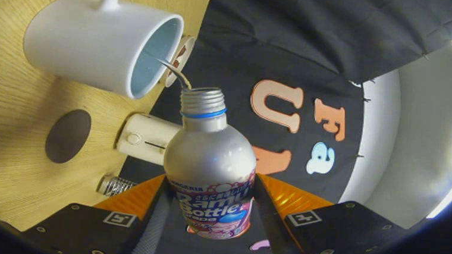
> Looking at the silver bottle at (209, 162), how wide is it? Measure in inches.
2.3 in
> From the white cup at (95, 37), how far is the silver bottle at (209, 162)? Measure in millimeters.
105 mm
